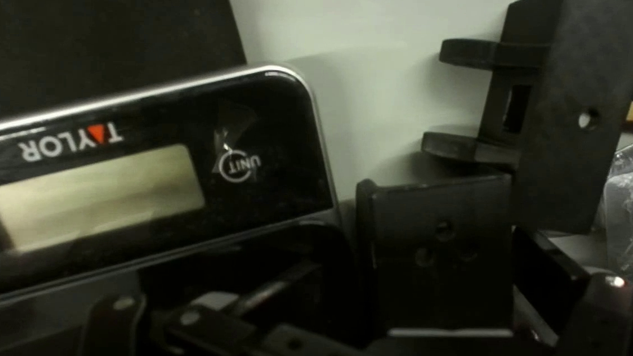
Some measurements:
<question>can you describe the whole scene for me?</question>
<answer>a black taylor digital scale with a unit button sits on the left, and it looks upside down from this view. dark mechanical parts, likely the gripper's, fill the bottom, and more black parts stand on the right. the surface behind them is pale and the lighting is dim.</answer>
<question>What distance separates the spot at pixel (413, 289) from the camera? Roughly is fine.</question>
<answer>128 millimetres</answer>
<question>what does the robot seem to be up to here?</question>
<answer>it seems to be working around a digital scale, maybe to weigh something.</answer>
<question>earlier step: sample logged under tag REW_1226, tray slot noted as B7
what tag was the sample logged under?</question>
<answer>the sample was logged under tag REW_1226.</answer>
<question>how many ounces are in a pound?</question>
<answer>16 ounces</answer>
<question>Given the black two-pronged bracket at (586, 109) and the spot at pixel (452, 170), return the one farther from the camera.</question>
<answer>the spot at pixel (452, 170)</answer>
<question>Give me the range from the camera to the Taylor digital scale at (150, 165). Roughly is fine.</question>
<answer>130 millimetres</answer>
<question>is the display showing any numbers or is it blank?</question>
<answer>it looks blank</answer>
